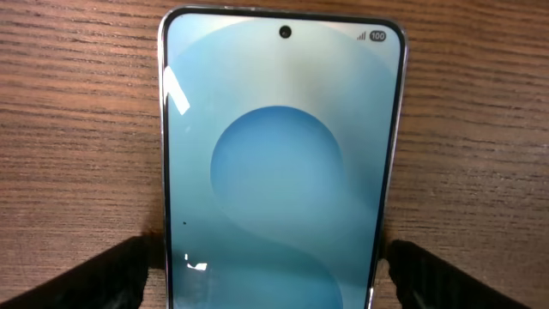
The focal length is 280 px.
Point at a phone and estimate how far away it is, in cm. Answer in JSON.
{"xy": [280, 80], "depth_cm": 8.3}
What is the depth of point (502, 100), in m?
0.09
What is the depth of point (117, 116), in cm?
8.9
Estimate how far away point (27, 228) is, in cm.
9.6
